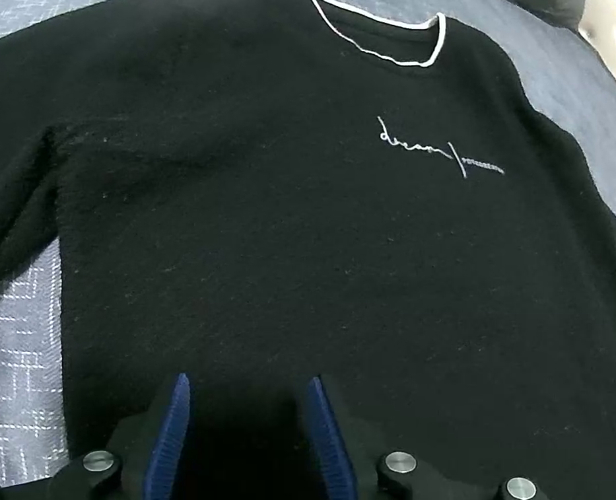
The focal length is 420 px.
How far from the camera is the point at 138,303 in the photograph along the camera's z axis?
0.460 ft

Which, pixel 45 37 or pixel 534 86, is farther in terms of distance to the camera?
pixel 534 86

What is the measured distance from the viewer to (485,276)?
23.1cm

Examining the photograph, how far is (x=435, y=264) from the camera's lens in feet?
0.711

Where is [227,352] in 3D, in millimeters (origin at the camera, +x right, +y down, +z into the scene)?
(-30, 38, 149)

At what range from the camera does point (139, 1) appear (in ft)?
0.695

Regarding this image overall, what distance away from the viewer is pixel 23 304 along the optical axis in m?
0.127

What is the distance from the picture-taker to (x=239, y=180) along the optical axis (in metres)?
0.182

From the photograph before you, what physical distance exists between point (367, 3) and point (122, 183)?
1.250ft

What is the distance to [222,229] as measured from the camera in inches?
6.59

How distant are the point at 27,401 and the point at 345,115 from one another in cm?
22.3

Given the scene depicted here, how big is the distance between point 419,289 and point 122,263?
0.140m

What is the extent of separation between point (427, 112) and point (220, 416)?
0.853 ft

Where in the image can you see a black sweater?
[279, 191]

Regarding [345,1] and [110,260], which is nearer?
[110,260]

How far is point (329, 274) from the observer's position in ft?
0.602

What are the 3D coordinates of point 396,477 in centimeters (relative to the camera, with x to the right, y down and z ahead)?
(1.9, 4.5, 7.2)
